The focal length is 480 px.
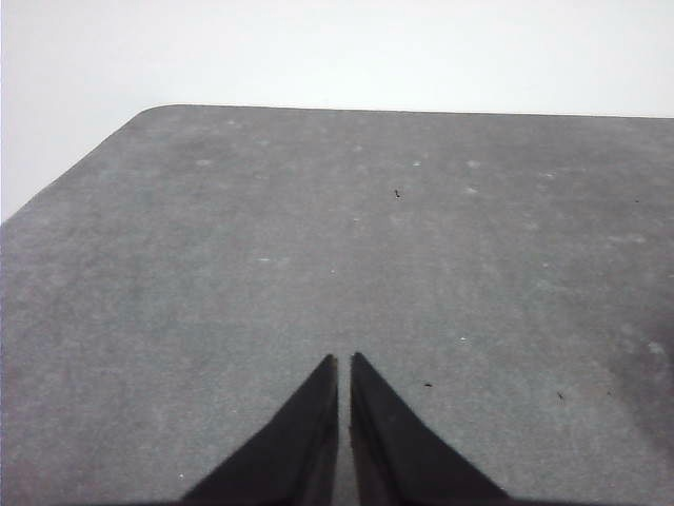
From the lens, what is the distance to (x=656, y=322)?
0.324 m

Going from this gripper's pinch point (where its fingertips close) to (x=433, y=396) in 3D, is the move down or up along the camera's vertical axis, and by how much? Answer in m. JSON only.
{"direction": "down", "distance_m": 0.050}

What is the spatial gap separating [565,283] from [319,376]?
1.001 ft

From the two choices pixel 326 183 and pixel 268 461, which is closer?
pixel 268 461

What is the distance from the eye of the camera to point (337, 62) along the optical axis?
26.75 inches

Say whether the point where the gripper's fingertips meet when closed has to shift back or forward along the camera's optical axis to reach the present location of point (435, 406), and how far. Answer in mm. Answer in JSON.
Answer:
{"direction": "forward", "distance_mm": 136}

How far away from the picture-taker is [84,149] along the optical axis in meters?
0.742

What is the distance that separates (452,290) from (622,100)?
556 mm

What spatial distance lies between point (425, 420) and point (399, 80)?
1.831ft

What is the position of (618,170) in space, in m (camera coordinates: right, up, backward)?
(0.312, 0.095, -0.547)

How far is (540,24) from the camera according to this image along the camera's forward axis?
0.656m

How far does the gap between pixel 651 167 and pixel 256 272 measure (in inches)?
18.97

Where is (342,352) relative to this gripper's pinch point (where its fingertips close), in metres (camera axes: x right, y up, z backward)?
(-0.002, -0.031, -0.169)

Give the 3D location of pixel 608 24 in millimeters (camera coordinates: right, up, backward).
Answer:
(360, 313, -656)

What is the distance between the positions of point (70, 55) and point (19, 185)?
0.240 meters

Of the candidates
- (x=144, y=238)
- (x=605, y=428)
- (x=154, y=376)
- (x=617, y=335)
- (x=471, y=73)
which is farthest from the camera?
(x=471, y=73)

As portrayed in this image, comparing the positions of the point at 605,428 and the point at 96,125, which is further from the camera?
the point at 96,125

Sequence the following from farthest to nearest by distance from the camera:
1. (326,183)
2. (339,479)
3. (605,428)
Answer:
1. (326,183)
2. (605,428)
3. (339,479)

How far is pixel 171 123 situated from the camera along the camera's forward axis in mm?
642

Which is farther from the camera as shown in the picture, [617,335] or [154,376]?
[617,335]

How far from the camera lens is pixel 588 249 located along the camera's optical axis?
40.2 centimetres

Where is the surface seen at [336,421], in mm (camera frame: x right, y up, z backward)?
(-2, -39, -112)

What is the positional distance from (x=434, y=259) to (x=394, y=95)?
0.402 metres

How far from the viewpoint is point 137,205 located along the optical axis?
446 mm

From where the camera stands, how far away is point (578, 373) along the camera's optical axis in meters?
0.283

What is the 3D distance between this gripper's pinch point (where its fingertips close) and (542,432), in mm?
172

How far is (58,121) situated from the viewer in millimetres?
716
